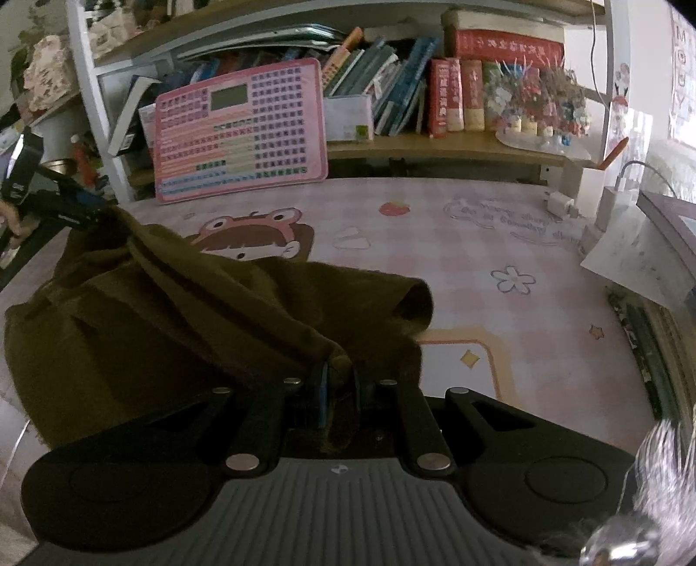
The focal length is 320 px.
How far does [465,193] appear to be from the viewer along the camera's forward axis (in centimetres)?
41.3

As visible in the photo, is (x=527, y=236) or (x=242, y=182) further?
(x=242, y=182)

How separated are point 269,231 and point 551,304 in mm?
318

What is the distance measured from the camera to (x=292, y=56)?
43.8 centimetres

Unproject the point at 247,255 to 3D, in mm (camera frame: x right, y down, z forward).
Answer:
(-99, -38, 349)

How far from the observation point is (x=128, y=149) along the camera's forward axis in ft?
1.726

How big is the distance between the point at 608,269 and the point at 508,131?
0.348 metres

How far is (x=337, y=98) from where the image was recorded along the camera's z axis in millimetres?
464

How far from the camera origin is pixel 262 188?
1.622ft

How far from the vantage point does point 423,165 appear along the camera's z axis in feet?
1.668

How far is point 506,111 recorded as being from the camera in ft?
1.332

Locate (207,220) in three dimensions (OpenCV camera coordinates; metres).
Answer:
(-0.187, -0.101, 0.437)

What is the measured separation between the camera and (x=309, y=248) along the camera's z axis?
34.3cm

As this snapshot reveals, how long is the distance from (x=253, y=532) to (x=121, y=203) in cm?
75.4

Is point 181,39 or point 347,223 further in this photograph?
point 181,39

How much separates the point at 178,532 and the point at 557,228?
0.433 metres

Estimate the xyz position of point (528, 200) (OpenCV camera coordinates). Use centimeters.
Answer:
(26.9, -12.4, 38.5)

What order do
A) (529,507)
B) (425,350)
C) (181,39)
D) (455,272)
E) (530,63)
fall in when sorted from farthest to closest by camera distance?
(181,39), (530,63), (455,272), (425,350), (529,507)

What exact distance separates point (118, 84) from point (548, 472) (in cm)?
87.4

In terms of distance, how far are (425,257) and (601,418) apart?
0.218 meters

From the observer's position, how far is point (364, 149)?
1.575ft

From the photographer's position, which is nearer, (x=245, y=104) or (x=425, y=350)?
(x=425, y=350)

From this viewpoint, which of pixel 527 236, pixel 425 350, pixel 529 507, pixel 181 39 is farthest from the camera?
pixel 181 39
